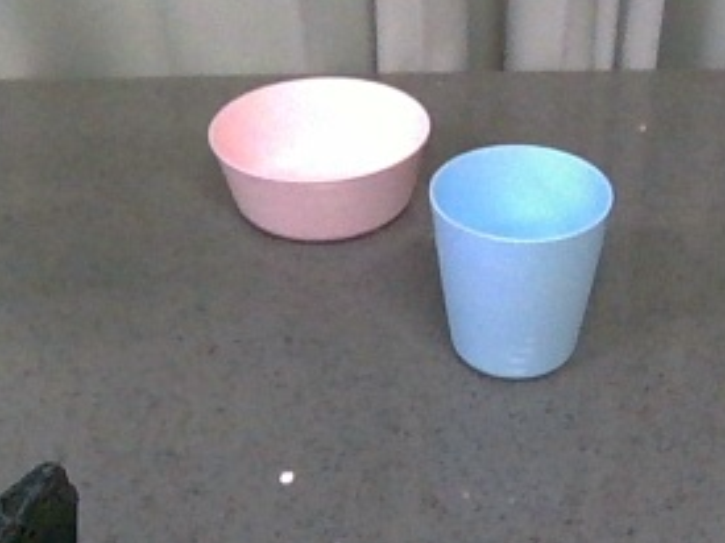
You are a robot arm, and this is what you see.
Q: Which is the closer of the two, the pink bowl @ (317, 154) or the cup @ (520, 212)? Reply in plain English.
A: Looking at the pink bowl @ (317, 154) and the cup @ (520, 212), the camera sits closer to the cup.
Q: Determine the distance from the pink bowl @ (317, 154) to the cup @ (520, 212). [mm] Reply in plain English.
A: The real-world distance between the pink bowl @ (317, 154) and the cup @ (520, 212) is approximately 186 millimeters.
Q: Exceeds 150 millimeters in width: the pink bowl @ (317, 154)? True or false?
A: False.
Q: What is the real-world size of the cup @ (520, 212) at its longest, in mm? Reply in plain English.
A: In the real world, the longest dimension of the cup @ (520, 212) is about 105 millimeters.
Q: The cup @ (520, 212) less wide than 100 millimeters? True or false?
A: True.
